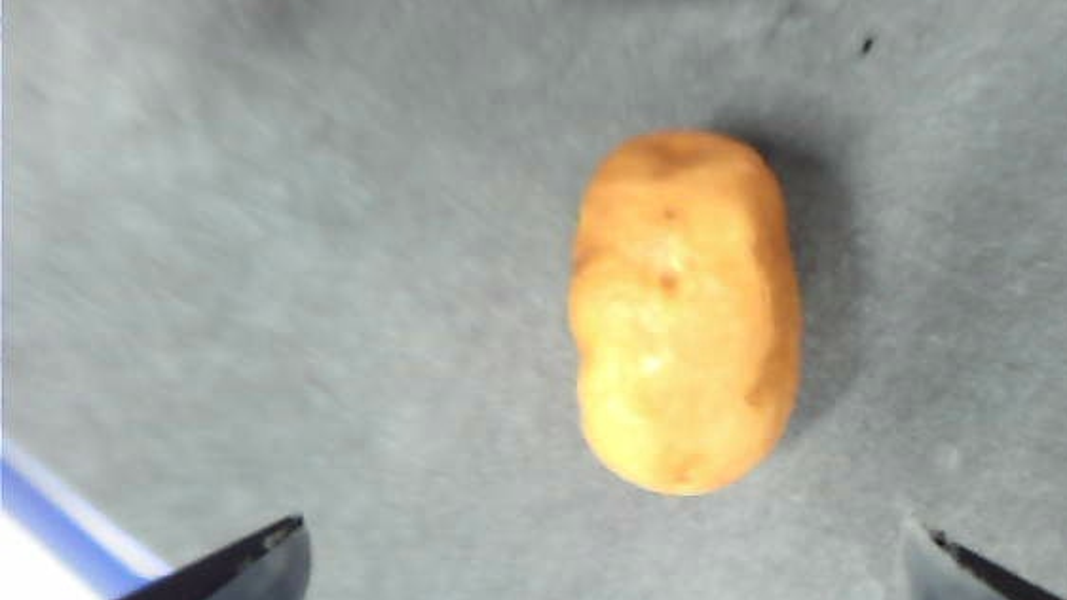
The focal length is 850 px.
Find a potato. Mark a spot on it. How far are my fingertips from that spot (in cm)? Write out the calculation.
Where the fingertips would meet: at (621, 540), depth ~ 13.4 cm
Potato: at (684, 310), depth ~ 19.8 cm
Forward = object depth - fingertip depth = 19.8 - 13.4 = 6.4 cm
Right of the fingertips ~ 1.4 cm
Down from the fingertips ~ -4.1 cm
Distance = sqrt(forward**2 + right**2 + down**2) = sqrt(6.4**2 + 1.4**2 + (-4.1)**2) = 7.7 cm
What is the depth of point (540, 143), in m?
0.266
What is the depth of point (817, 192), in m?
0.244
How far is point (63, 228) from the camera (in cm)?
31.1
